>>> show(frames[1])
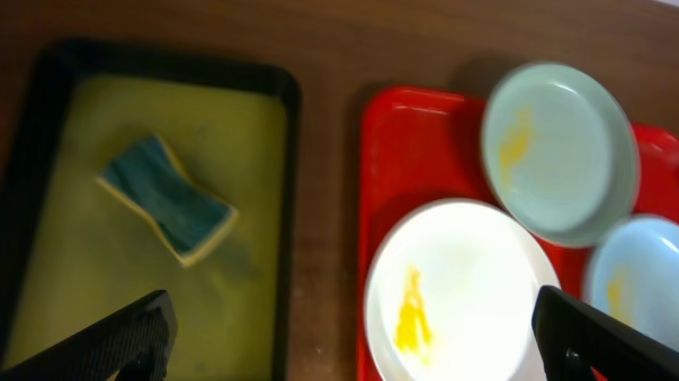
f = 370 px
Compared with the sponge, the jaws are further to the right in the image.
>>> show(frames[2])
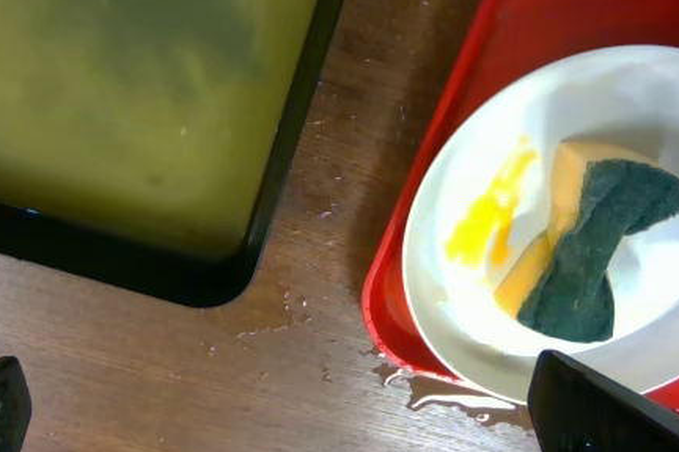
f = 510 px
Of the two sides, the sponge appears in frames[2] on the right.
